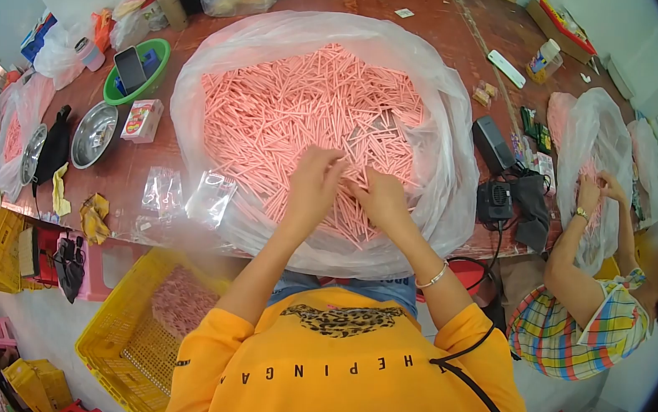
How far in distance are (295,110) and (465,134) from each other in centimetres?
34.2

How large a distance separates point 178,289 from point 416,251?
2.961 ft

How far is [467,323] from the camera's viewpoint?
0.318 metres

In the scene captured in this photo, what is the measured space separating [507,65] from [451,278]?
715 mm

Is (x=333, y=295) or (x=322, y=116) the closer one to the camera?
(x=333, y=295)

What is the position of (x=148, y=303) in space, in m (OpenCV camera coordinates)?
(-0.718, 0.407, 0.790)

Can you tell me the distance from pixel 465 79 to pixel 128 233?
3.088 ft

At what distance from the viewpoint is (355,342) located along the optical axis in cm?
25.6

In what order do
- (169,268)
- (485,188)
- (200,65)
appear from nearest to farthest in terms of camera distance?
(200,65), (485,188), (169,268)

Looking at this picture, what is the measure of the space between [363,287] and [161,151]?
570mm

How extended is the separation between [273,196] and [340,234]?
14.2 cm

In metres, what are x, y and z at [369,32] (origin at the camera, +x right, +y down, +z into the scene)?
(0.066, -0.259, 0.316)

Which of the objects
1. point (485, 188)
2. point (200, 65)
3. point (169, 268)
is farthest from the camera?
point (169, 268)

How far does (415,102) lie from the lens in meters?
0.522

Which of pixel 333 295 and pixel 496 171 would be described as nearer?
pixel 333 295

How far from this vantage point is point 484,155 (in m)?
0.511

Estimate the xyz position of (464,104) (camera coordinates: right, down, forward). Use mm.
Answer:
(272, -196, 426)

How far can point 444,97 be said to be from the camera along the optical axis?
467mm

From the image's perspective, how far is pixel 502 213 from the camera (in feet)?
1.467

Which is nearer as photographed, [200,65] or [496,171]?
[200,65]

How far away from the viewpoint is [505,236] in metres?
0.484

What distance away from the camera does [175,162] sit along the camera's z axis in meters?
0.487

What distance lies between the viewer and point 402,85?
51.2 centimetres
